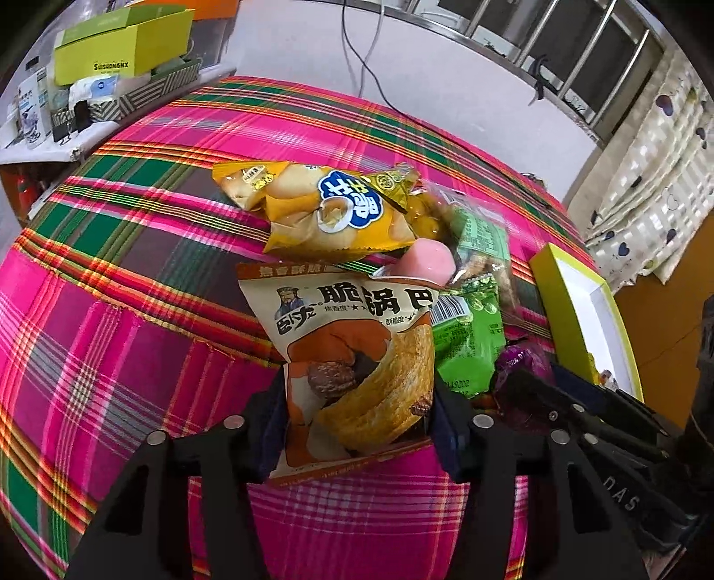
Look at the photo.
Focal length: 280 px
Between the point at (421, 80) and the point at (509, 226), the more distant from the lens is the point at (421, 80).
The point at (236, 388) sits 11 cm from the camera.
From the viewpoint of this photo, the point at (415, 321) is 10 cm away.
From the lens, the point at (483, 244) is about 16 cm away.
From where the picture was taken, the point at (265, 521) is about 9 cm away.
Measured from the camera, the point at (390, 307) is 10 cm away.
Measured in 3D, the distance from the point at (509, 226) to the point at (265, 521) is 35 cm.
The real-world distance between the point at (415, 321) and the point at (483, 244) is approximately 9 cm.
